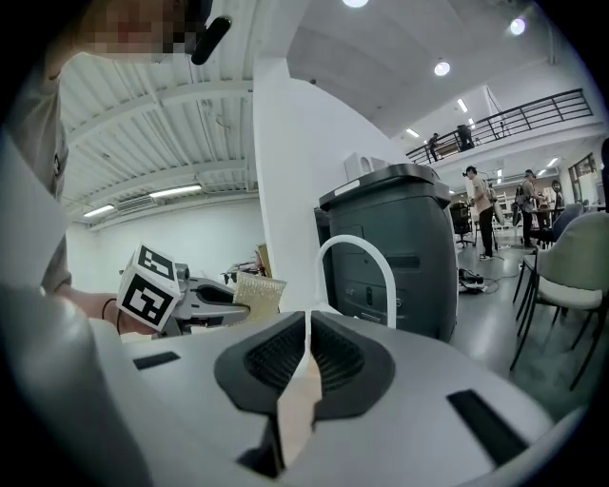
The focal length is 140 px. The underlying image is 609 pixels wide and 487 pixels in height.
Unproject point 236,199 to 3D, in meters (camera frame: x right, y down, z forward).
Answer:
(-1.853, -1.114, 3.461)

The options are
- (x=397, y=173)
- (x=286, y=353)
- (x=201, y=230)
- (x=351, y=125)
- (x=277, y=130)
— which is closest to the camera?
(x=286, y=353)

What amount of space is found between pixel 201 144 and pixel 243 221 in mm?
2162

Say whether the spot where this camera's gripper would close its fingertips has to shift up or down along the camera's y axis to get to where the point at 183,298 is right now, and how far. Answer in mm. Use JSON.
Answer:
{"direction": "down", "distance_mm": 31}

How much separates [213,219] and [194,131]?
2.33 meters

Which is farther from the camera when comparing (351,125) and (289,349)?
(351,125)

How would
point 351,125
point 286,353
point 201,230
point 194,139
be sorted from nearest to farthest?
point 286,353 < point 194,139 < point 351,125 < point 201,230

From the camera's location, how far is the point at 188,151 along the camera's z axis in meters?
1.72

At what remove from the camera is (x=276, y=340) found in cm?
7.3

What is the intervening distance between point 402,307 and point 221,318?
21.77 inches

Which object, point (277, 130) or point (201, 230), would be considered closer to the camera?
point (277, 130)

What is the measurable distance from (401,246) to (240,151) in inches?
110.78

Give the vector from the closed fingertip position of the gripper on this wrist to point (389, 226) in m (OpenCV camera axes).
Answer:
(0.291, -0.105, 0.351)

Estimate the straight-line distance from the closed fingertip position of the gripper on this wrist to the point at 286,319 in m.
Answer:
0.02

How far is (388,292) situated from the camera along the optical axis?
0.727 ft

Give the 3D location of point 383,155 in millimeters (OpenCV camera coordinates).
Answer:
(1465, -1656, 2328)

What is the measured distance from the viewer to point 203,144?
169.2 centimetres

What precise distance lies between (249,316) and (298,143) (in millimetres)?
797

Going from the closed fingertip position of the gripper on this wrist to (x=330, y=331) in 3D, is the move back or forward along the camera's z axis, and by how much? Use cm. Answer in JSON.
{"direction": "back", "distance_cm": 2.7}

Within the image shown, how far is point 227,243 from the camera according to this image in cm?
344.5

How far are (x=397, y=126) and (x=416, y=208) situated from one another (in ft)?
18.27

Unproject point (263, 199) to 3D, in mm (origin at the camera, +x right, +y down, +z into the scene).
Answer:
(-208, -200, 646)

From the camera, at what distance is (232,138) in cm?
178.8

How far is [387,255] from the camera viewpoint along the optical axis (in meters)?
0.47

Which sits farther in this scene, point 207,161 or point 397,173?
point 207,161

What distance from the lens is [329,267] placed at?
0.76 metres

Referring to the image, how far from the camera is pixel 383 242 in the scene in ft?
1.58
